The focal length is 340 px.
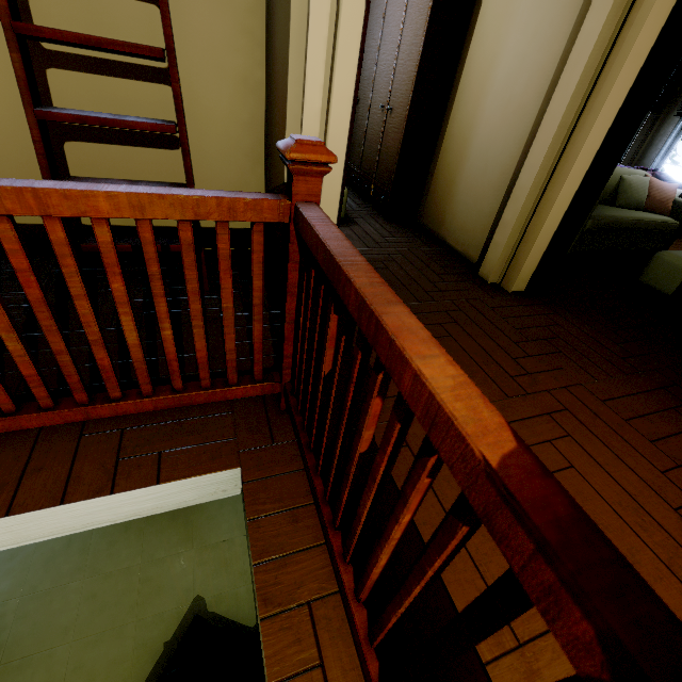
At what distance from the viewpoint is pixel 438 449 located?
0.45 metres

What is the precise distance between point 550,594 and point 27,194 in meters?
1.21

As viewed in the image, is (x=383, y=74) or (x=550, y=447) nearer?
(x=550, y=447)

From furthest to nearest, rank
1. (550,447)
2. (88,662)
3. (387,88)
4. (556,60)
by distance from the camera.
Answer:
(387,88) → (88,662) → (556,60) → (550,447)

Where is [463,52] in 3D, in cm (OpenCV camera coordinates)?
(117, -276, 326)

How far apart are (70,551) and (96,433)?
3.39 metres

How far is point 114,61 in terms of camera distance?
6.48 ft

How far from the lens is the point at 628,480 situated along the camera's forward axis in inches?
60.6

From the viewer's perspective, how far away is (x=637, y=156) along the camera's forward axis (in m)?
7.44

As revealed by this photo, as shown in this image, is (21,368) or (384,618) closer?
(384,618)

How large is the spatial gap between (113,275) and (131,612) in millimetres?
3781

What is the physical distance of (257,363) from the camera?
1.39 meters

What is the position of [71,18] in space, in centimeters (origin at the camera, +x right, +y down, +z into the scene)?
(-144, -173, 183)

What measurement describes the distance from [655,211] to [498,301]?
132 inches

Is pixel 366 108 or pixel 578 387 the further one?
pixel 366 108

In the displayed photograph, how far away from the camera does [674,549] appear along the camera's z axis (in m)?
1.31

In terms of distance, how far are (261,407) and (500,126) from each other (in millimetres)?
3095

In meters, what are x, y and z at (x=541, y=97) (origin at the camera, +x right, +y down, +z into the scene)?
(1.51, -1.84, 2.57)

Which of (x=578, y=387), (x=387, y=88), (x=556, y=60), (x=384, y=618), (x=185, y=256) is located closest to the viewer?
(x=384, y=618)

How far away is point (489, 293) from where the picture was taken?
2887mm

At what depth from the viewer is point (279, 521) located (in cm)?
118

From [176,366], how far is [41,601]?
3752 millimetres

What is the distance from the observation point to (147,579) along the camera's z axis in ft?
11.3
